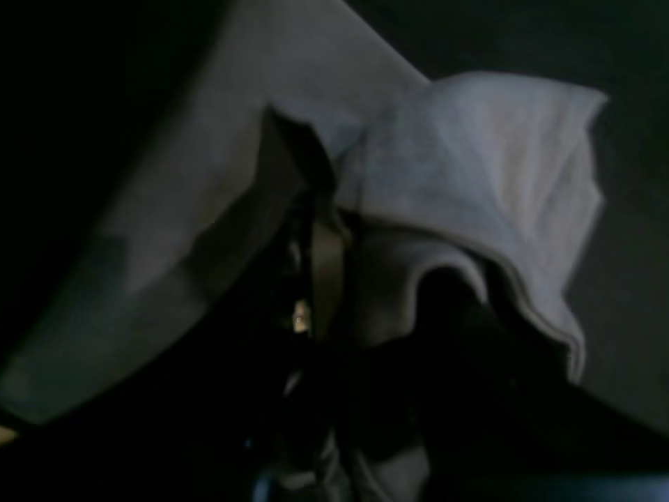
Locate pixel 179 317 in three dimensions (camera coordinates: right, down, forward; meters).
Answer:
(-0.067, 0.029, 0.168)

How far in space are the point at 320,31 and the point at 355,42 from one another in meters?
0.02

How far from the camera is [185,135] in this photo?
0.517ft

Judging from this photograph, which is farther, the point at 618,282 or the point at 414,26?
the point at 618,282

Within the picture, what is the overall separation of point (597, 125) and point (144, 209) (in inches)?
9.82

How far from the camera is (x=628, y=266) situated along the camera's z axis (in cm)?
25.0

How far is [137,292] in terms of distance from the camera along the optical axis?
16.3cm

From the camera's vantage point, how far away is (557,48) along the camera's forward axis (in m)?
0.21

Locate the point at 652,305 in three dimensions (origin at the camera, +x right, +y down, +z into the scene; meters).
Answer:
(0.229, 0.039, 0.263)

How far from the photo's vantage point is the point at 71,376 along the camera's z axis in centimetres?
16.1

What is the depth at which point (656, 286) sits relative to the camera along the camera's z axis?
0.858 feet

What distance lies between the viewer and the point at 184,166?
0.16 m

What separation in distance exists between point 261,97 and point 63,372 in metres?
0.14

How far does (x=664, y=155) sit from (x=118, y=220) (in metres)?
0.32

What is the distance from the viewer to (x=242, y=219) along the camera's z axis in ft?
0.54

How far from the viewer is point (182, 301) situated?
16.7cm

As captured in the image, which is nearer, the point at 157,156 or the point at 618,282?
the point at 157,156

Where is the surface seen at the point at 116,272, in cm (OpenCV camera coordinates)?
(-8.9, 0.9, 15.9)

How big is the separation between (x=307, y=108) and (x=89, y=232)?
0.334 feet

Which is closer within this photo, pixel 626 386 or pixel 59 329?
pixel 59 329

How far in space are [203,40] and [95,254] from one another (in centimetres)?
9.6
